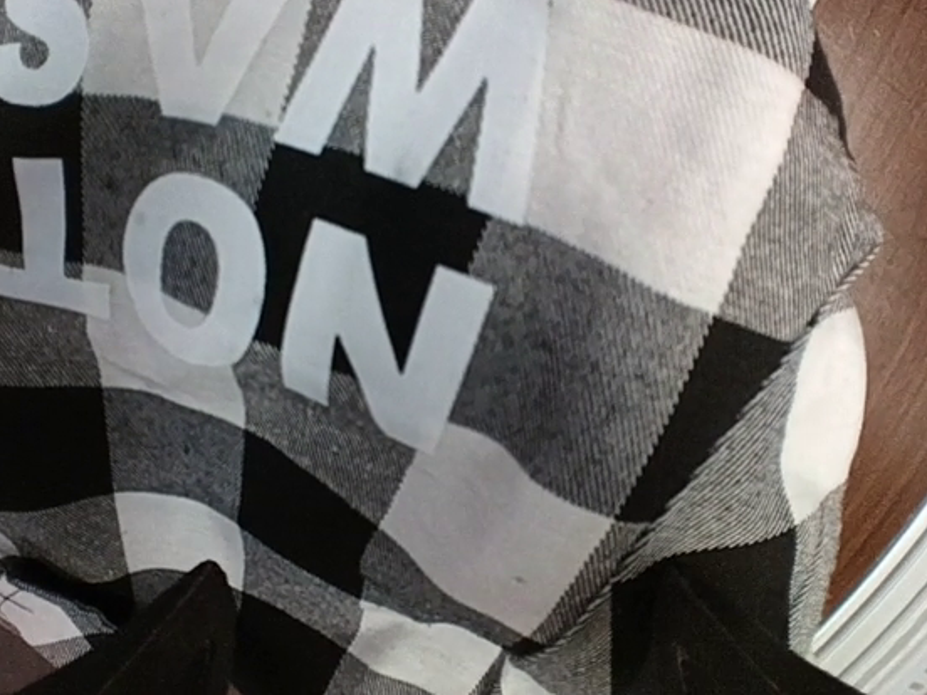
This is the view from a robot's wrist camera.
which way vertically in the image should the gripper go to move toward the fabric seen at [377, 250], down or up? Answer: up
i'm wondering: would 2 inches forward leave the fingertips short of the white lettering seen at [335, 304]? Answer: no
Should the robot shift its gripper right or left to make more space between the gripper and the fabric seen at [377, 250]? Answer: right
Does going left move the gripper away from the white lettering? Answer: no
